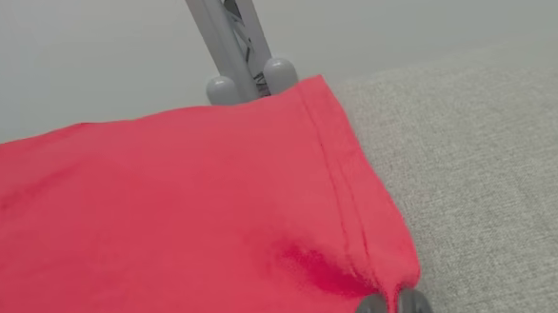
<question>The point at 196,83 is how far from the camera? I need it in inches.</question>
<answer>24.9 inches</answer>
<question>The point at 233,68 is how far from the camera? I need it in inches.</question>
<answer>24.6 inches</answer>
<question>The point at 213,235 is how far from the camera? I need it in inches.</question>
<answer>7.1 inches</answer>
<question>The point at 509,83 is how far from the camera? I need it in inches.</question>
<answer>9.5 inches</answer>
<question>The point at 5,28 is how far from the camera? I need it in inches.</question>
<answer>23.2 inches</answer>
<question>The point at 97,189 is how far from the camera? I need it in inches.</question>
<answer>8.8 inches</answer>
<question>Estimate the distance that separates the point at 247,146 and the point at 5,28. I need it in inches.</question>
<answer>18.7 inches</answer>
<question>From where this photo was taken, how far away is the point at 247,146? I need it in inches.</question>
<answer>8.7 inches</answer>
